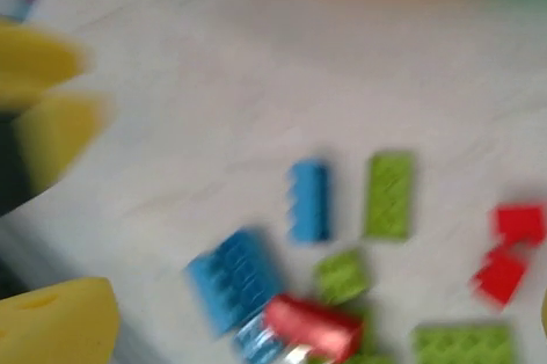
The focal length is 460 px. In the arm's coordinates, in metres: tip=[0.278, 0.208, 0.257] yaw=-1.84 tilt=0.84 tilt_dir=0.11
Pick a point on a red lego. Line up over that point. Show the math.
Red lego: pixel (318, 326)
Where the gripper would land: (467, 278)
Offset right in the picture ≈ -0.094 m
Offset up in the picture ≈ -0.029 m
Picture right, in the arm's axes = (cos(yaw), sin(yaw)) = (cos(-1.84), sin(-1.84)) = (-0.266, -0.964)
Picture up, in the arm's axes = (-sin(yaw), cos(yaw)) = (0.964, -0.266)
Move = offset right × picture right + offset up × picture up = -0.094 × (-0.266, -0.964) + (-0.029) × (0.964, -0.266) = (-0.003, 0.098) m
Target = tip + move = (0.278, 0.208) + (-0.003, 0.098) = (0.275, 0.306) m
Length of the move = √((-0.003)² + 0.098²) = 0.098 m
Already lined up (within 0.02 m)? 0.098 ≥ 0.02, so no
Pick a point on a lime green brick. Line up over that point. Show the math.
Lime green brick: pixel (454, 351)
Where the gripper would land: (467, 278)
Offset right in the picture ≈ -0.012 m
Offset up in the picture ≈ -0.046 m
Picture right, in the arm's axes = (cos(yaw), sin(yaw)) = (cos(-1.84), sin(-1.84)) = (-0.266, -0.964)
Picture up, in the arm's axes = (-sin(yaw), cos(yaw)) = (0.964, -0.266)
Move = offset right × picture right + offset up × picture up = -0.012 × (-0.266, -0.964) + (-0.046) × (0.964, -0.266) = (-0.041, 0.024) m
Target = tip + move = (0.278, 0.208) + (-0.041, 0.024) = (0.237, 0.232) m
Length of the move = √((-0.041)² + 0.024²) = 0.048 m
Already lined up (within 0.02 m)? 0.048 ≥ 0.02, so no
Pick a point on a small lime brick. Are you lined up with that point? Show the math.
Small lime brick: pixel (341, 276)
Where the gripper would land: (467, 278)
Offset right in the picture ≈ -0.087 m
Offset up in the picture ≈ 0.002 m
Picture right, in the arm's axes = (cos(yaw), sin(yaw)) = (cos(-1.84), sin(-1.84)) = (-0.266, -0.964)
Picture up, in the arm's axes = (-sin(yaw), cos(yaw)) = (0.964, -0.266)
Move = offset right × picture right + offset up × picture up = -0.087 × (-0.266, -0.964) + 0.002 × (0.964, -0.266) = (0.025, 0.083) m
Target = tip + move = (0.278, 0.208) + (0.025, 0.083) = (0.303, 0.291) m
Length of the move = √(0.025² + 0.083²) = 0.087 m
Lined up (within 0.02 m)? 0.087 ≥ 0.02, so no
